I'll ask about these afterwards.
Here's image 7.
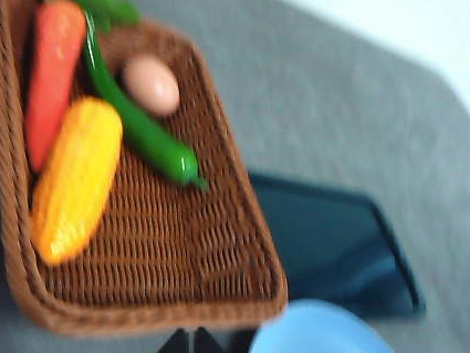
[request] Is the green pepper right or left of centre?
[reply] left
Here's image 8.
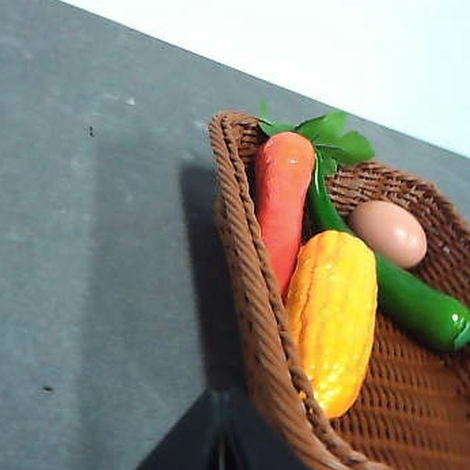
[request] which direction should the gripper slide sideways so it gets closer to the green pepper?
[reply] right
